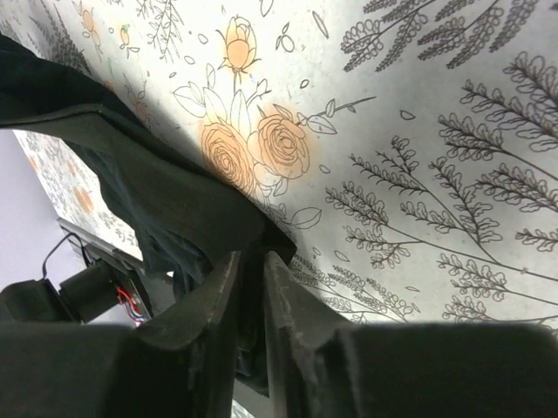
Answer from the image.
Of the spot at 83,107 and the spot at 337,194, the one farther from the camera is the spot at 83,107.
Of the two, the spot at 33,138 and the spot at 480,56, the one nearest the camera is the spot at 480,56.
The distance from the camera to the spot at 456,184 is 4.0 in.
The spot at 456,184 lies at a distance from the spot at 337,194 of about 1.7 in.
The camera is separated from the spot at 260,34 by 5.0 in.
The distance from the camera to the spot at 138,198 comes out to 7.7 in.
The distance from the spot at 83,107 to the spot at 33,138 is 15.3 in.
